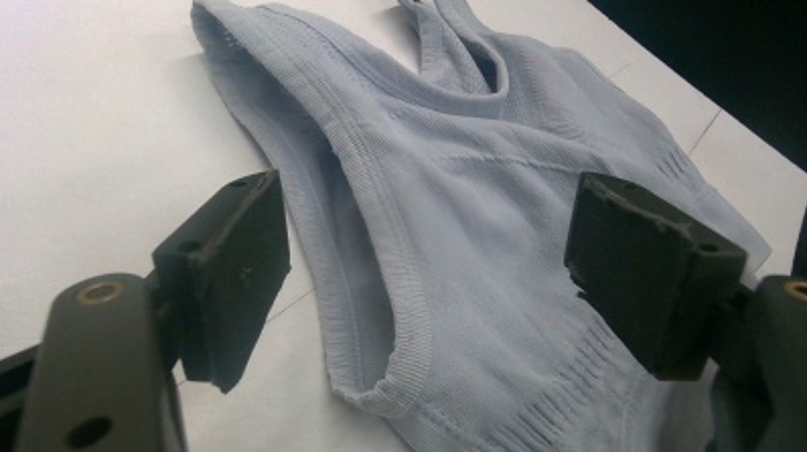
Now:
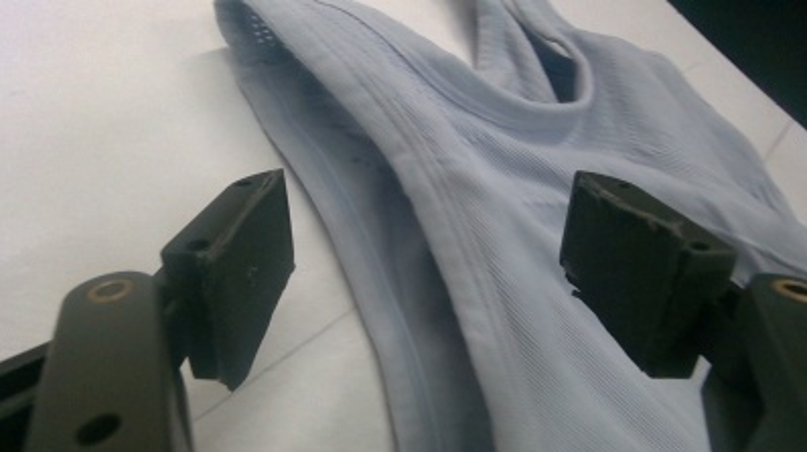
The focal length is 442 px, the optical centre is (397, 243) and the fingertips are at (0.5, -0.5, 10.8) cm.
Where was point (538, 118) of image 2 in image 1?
[458, 105]
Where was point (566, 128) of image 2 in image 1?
[488, 114]
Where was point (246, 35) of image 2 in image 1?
[218, 40]
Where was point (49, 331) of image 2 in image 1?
[38, 333]
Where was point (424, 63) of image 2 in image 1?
[359, 58]
